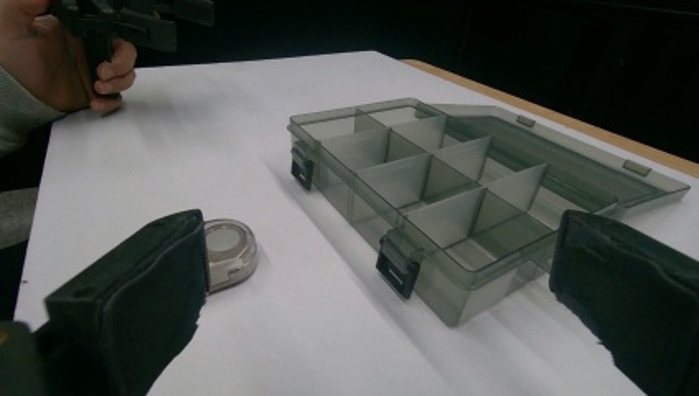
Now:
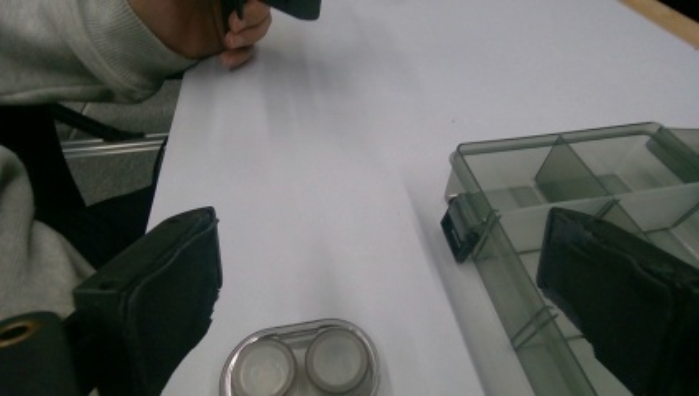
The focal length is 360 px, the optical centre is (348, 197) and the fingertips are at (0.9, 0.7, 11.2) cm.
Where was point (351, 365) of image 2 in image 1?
[233, 241]
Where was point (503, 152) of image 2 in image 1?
[325, 122]
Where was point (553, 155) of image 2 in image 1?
[358, 123]
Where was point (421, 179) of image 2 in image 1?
[275, 157]
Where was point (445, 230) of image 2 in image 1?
[295, 175]
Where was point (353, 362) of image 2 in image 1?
[234, 240]
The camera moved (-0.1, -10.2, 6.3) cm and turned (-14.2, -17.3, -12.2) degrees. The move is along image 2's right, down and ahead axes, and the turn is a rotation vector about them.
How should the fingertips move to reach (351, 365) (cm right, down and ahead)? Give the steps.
Same point in image 1: (233, 241)
Lens distortion: small
With the camera's turn undone = (233, 241) rotated by (14.2, 17.3, 12.2) degrees = (348, 138)
Disparity in y = 138 − 365 = -227 px
Pixels from centre = 138 − 197 = -59 px
Depth = (focal length × move down − pixels from centre × move ahead) ÷ disparity = (360 × (-10.2) − (-59) × 6.3) ÷ (-227) = (-3672 − (-371.7)) ÷ (-227) = -3300.3 ÷ (-227) = 14.5 cm
Right of the camera = (x − centre x) × depth ÷ focal length = (351 − 348) × 14.5 ÷ 360 = 0.1 cm
Down from the camera = (y − centre y) × depth ÷ focal length = (365 − 197) × 14.5 ÷ 360 = 6.8 cm
Offset = (right, down, depth) − fingertips = (0.1, 6.8, 14.5) − (0.9, 0.7, 11.2) = (-0.8, 6.1, 3.3) cm
Is that point where the fingertips would close? no
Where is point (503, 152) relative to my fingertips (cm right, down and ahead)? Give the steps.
Same point in image 1: (325, 122)
Lens distortion: small
With the camera's turn undone = (325, 122) rotated by (14.2, 17.3, 12.2) degrees = (467, 26)
Disparity in y = 26 − 152 = -126 px
Pixels from centre = 26 − 197 = -171 px
Depth = (focal length × move down − pixels from centre × move ahead) ÷ disparity = (360 × (-10.2) − (-171) × 6.3) ÷ (-126) = (-3672 − (-1077.3)) ÷ (-126) = -2594.7 ÷ (-126) = 20.6 cm
Right of the camera = (x − centre x) × depth ÷ focal length = (503 − 348) × 20.6 ÷ 360 = 8.9 cm
Down from the camera = (y − centre y) × depth ÷ focal length = (152 − 197) × 20.6 ÷ 360 = -2.6 cm
Offset = (right, down, depth) − fingertips = (8.9, -2.6, 20.6) − (0.9, 0.7, 11.2) = (8.0, -3.3, 9.4) cm
Is that point where the fingertips would close? no
